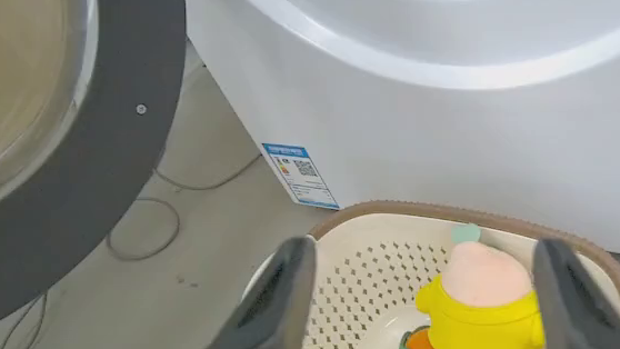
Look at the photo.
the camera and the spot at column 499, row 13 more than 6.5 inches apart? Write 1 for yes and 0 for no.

1

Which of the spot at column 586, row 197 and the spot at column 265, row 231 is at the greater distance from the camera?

the spot at column 265, row 231

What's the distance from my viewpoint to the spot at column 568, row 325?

3.2 inches

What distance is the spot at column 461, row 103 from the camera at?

18.5 inches

